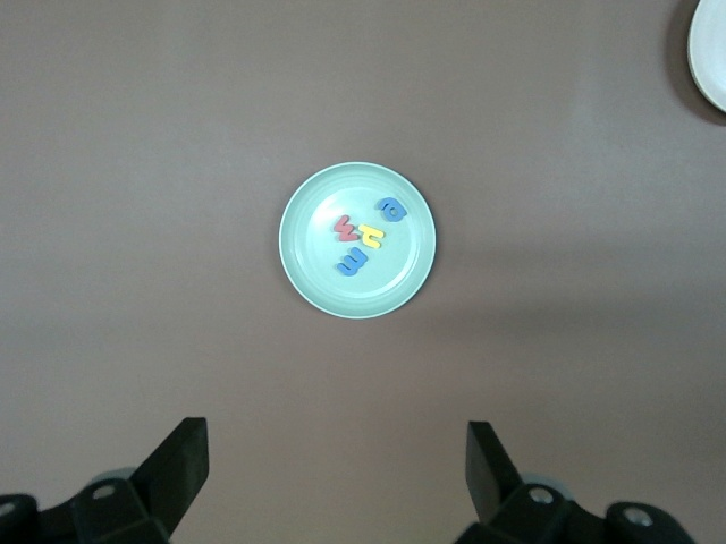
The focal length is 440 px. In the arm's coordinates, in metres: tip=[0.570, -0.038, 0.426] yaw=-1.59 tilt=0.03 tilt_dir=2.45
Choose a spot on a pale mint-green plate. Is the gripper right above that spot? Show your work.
Pale mint-green plate: at (374, 280)
Going straight down, the gripper lands at: (366, 286)
Error right in the image ≈ 0.012 m
Error up in the image ≈ 0.009 m
Image right, in the arm's axes = (cos(yaw), sin(yaw)) = (cos(-1.59), sin(-1.59)) = (-0.019, -1.000)
Image up, in the arm's axes = (-sin(yaw), cos(yaw)) = (1.000, -0.019)
Move = error right × image right + error up × image up = 0.012 × (-0.019, -1.000) + 0.009 × (1.000, -0.019) = (0.009, -0.012) m
New position = tip + move = (0.570, -0.038) + (0.009, -0.012) = (0.579, -0.050) m
Length of the move = √(0.009² + (-0.012)²) = 0.015 m
Lined up (within 0.02 m)? 0.015 < 0.02, so yes
